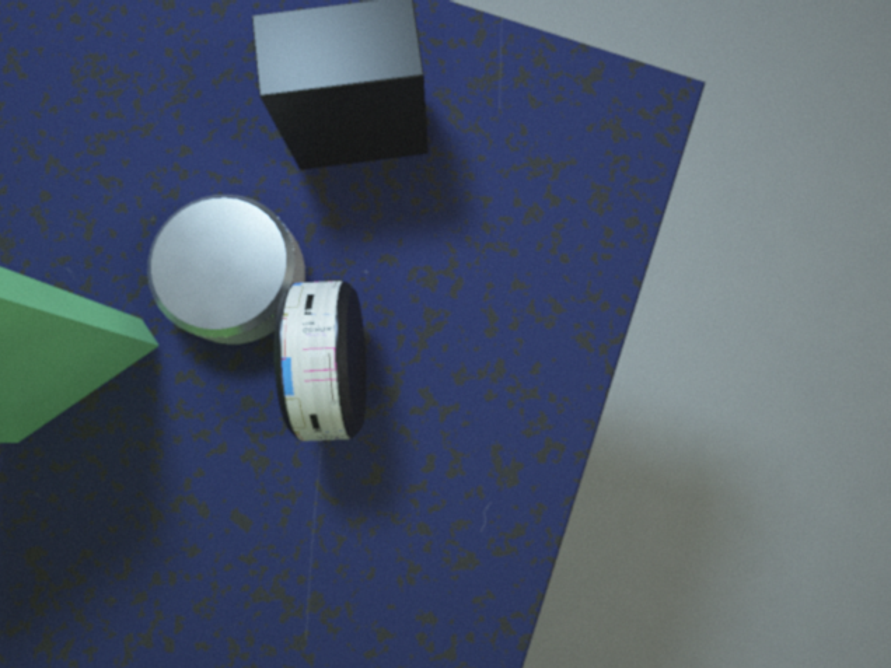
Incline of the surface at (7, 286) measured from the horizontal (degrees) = 90
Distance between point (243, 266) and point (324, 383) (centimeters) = 10.2
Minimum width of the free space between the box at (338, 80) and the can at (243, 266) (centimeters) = 3.7
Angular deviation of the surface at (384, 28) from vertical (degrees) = 90
